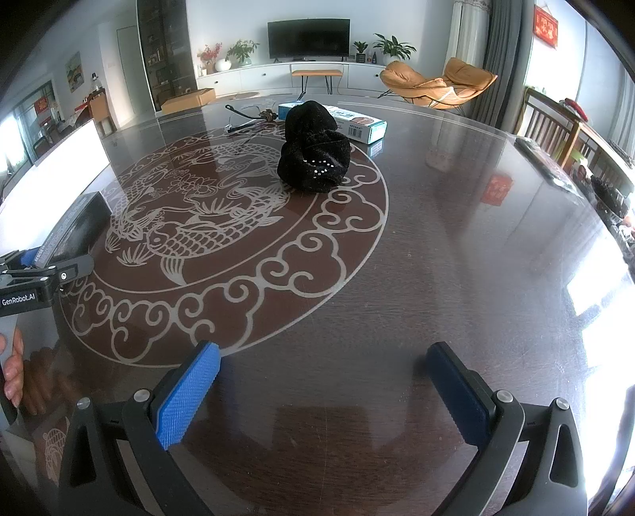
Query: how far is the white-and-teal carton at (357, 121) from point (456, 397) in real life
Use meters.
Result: 0.270 meters
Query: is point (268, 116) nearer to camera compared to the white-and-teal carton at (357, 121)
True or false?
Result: false
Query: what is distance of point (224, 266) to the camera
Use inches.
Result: 5.7 inches
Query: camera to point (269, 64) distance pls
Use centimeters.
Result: 181.4 centimeters
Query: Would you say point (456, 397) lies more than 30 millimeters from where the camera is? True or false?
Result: true
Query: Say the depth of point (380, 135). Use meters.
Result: 0.257 meters
